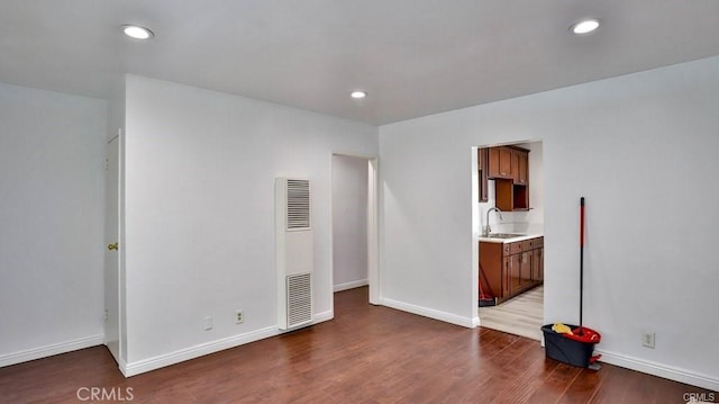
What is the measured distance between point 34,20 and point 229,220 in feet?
6.66

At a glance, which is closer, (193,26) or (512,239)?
(193,26)

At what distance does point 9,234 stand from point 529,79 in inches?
186

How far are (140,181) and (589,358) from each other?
4.00 meters

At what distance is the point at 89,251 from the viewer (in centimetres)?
376

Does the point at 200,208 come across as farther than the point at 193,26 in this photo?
Yes

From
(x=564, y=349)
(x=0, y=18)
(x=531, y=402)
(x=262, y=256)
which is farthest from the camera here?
(x=262, y=256)

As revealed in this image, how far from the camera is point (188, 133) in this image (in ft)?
11.3

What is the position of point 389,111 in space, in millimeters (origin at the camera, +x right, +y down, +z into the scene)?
(343, -1035, 4395)

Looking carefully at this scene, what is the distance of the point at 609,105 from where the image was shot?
10.8 feet

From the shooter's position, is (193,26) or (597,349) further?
(597,349)

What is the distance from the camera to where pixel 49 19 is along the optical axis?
2.15m

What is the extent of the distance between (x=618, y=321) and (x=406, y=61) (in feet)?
9.19

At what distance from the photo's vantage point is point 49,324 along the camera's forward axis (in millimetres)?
3531

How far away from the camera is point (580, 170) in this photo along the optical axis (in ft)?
11.3

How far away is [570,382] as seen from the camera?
2936mm

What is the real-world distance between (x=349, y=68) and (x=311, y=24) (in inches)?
29.7

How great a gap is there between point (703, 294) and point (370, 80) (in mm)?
3049

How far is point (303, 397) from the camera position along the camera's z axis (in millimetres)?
2721

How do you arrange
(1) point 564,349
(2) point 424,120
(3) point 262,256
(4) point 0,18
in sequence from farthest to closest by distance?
(2) point 424,120, (3) point 262,256, (1) point 564,349, (4) point 0,18

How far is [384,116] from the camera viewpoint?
4.62 metres

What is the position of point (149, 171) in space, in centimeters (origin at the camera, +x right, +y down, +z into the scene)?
(-176, -25, 321)

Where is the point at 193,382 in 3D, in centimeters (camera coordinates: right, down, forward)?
(-129, 139, 296)
